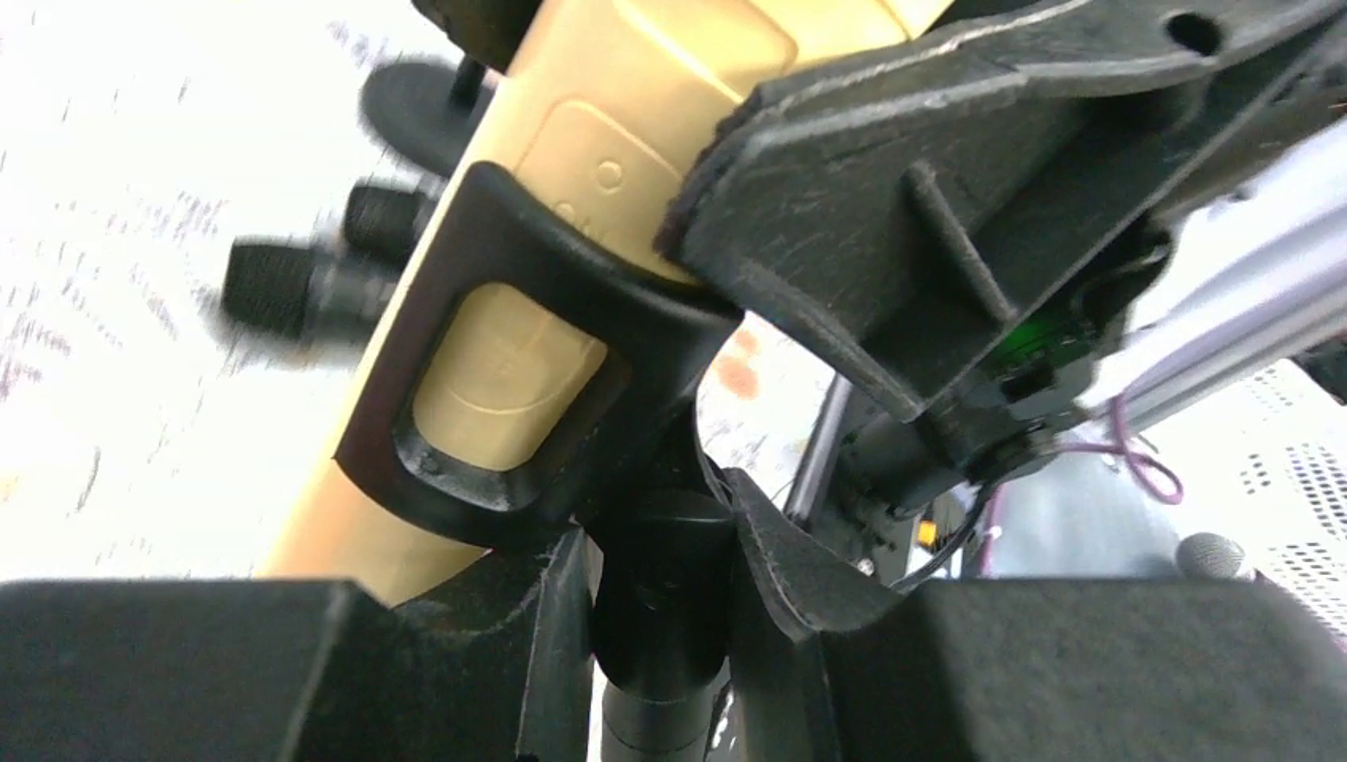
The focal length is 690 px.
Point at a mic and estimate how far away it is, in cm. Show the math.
Pixel: (305, 294)
Edges: (295, 338), (317, 252)
Apparent span = √((317 - 295)² + (338 - 252)²) = 89 px
Real span ≈ 3.8 cm
Distance from the camera = focal length · real span / apparent span = 690 · 3.8 / 89 = 29.5 cm
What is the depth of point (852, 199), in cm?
7.1
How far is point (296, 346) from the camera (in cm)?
29.2
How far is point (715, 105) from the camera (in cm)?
7.3
